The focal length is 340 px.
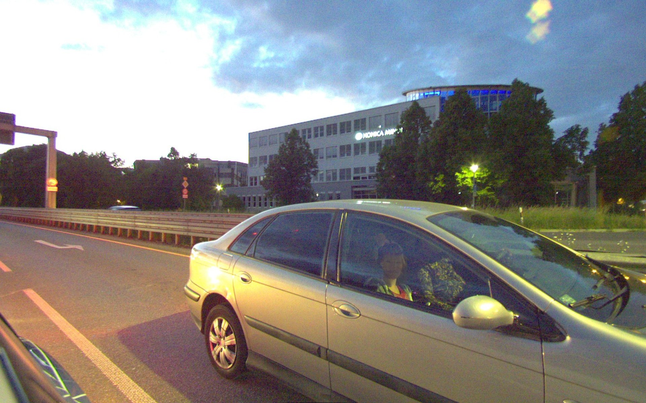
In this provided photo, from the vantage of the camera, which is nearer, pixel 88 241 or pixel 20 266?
pixel 20 266

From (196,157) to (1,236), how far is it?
125ft

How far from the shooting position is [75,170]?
48976 millimetres

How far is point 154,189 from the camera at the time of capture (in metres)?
62.2

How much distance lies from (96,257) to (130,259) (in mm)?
1196

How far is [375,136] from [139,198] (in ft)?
157

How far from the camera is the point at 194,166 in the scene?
51898mm

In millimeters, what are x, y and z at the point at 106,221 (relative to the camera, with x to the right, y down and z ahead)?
(-9571, 940, 15213)

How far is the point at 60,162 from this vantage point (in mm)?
52975

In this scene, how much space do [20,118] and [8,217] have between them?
37.8ft

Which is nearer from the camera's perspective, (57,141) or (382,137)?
(57,141)

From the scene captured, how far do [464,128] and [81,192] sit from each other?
2137 inches

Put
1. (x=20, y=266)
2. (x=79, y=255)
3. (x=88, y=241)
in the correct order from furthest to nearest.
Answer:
(x=88, y=241) > (x=79, y=255) > (x=20, y=266)

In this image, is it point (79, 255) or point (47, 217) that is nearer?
point (79, 255)

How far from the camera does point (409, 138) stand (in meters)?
34.2

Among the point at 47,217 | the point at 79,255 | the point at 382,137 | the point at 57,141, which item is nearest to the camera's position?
the point at 79,255

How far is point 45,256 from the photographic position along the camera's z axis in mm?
9931

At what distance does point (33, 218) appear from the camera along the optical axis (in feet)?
77.2

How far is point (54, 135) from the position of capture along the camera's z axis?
2520 centimetres

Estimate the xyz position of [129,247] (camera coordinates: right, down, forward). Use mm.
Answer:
(-6524, 1561, 11581)

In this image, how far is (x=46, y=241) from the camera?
1357 centimetres

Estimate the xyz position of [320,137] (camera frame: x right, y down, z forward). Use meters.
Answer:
(0.48, -11.39, 62.87)

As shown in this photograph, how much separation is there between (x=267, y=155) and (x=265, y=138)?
10.7 ft
